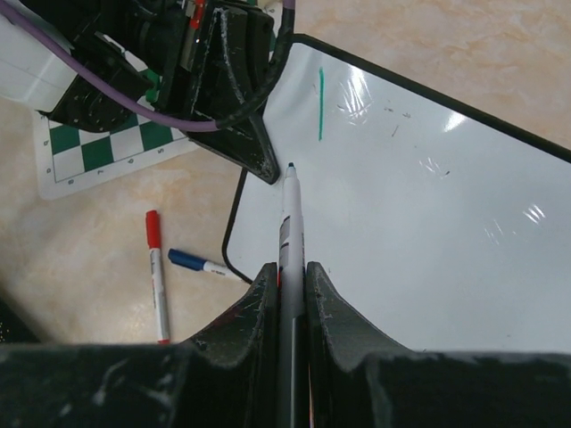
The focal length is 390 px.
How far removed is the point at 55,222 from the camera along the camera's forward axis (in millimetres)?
444

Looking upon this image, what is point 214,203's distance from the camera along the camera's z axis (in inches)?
16.41

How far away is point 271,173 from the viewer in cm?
29.2

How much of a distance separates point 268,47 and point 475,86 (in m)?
0.244

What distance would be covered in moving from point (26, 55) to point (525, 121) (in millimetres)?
436

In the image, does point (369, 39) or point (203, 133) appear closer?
point (203, 133)

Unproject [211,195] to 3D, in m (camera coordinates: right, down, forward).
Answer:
(-0.078, -0.020, 0.420)

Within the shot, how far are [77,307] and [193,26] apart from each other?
311 mm

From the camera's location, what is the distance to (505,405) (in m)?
0.031

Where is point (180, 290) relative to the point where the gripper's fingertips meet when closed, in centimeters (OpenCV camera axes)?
(-11.0, 5.6, 24.8)

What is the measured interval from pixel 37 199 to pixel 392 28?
456mm

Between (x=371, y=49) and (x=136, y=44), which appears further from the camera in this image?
(x=371, y=49)

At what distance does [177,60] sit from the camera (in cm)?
27.3

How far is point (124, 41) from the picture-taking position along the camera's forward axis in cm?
30.5

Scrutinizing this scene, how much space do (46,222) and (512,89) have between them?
0.531m

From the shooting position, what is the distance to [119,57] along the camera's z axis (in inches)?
11.98

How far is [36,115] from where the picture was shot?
49.1 cm

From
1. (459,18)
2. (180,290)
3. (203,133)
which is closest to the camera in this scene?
(203,133)

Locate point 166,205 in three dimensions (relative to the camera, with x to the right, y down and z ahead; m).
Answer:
(-0.129, -0.009, 0.426)

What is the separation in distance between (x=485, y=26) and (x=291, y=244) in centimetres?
41.9

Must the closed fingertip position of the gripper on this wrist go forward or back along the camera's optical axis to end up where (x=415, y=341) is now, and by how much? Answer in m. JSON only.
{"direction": "forward", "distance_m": 0.138}

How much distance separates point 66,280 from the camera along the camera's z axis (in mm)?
422

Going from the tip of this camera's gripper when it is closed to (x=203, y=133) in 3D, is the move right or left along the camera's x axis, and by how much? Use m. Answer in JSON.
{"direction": "left", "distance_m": 0.066}

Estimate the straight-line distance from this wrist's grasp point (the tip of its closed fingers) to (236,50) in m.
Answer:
0.188

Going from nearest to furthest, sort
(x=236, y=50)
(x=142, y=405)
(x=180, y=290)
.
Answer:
(x=142, y=405) < (x=236, y=50) < (x=180, y=290)

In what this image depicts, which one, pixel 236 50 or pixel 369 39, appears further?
pixel 369 39

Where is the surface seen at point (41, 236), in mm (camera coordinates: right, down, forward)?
(-272, 26, 442)
